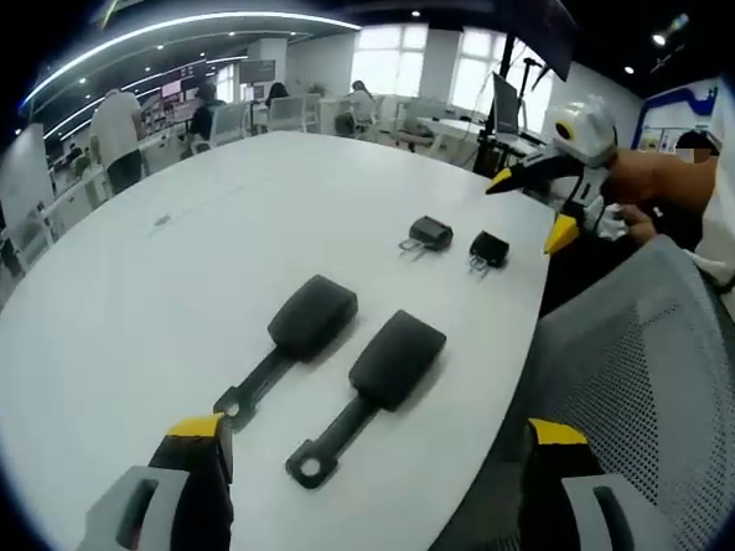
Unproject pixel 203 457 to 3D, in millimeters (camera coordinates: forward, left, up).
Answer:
(57, 53, -57)

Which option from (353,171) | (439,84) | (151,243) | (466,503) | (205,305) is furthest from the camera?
(439,84)

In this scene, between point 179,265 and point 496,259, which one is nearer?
point 179,265

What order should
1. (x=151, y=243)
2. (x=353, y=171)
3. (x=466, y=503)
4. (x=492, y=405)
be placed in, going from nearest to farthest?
(x=466, y=503) → (x=492, y=405) → (x=151, y=243) → (x=353, y=171)

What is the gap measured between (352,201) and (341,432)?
34.8 centimetres

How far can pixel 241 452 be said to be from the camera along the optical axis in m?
0.136

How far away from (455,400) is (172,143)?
3076mm

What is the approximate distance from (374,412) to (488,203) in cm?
48.4

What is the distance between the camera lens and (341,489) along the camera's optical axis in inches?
5.04

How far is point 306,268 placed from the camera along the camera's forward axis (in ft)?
0.943

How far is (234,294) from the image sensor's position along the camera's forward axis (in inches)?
9.80

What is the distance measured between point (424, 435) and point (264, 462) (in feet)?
0.381

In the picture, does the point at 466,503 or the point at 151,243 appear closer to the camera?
the point at 466,503

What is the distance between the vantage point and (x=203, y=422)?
7.7 cm

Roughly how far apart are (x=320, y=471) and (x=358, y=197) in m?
0.395

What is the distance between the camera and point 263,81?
2.650 m

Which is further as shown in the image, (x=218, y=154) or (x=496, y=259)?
(x=218, y=154)

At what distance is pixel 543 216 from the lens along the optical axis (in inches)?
20.57

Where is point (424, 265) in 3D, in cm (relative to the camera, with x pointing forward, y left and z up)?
(31.0, -6.8, 1.2)

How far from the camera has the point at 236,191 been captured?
43.3 centimetres

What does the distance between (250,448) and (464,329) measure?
0.214 metres

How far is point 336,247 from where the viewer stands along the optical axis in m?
0.321

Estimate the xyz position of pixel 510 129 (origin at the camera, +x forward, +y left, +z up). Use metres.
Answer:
(1.004, -0.686, 0.729)
